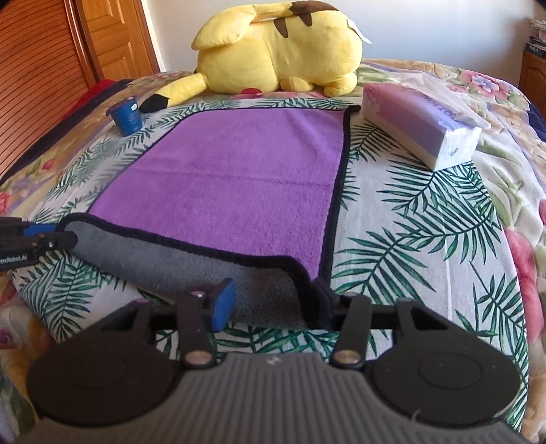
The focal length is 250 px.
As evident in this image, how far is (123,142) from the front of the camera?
384mm

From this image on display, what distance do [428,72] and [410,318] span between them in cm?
74.1

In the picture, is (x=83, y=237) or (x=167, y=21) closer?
(x=83, y=237)

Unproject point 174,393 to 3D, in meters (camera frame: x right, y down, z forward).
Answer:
(-0.021, 0.036, 0.042)

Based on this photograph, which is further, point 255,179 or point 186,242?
point 255,179

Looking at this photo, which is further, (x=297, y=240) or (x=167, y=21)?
(x=167, y=21)

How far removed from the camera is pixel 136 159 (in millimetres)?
312

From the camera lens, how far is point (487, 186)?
21.6cm

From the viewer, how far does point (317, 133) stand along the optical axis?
0.293 meters

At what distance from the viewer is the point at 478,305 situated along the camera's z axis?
13.1cm

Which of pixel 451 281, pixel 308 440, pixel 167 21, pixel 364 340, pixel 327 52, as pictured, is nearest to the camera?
pixel 308 440

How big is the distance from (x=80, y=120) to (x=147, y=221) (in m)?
0.619

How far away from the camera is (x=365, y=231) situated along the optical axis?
191 mm

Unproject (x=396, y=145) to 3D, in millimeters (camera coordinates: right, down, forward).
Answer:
(147, -95, 271)

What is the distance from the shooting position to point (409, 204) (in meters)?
0.204

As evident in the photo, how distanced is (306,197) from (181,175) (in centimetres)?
14.3

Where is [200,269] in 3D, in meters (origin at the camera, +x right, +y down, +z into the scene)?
(-0.051, 0.032, 0.167)

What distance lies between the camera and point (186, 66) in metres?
1.446

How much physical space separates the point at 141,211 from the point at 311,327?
0.654 feet

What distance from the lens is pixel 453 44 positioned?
0.844 m

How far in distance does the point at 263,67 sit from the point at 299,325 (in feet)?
1.594

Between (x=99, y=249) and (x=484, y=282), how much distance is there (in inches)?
12.85

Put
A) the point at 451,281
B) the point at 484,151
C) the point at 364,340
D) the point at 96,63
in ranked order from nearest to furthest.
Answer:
the point at 364,340 → the point at 451,281 → the point at 484,151 → the point at 96,63
